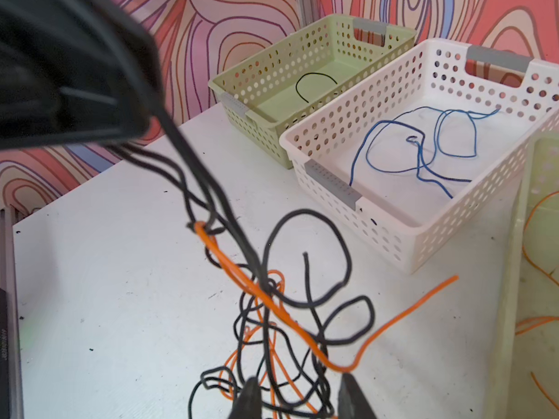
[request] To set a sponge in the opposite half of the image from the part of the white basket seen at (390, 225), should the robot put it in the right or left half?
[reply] Left
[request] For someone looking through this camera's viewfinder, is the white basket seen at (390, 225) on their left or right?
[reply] Right
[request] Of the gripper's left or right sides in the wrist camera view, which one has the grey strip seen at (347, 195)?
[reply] Right
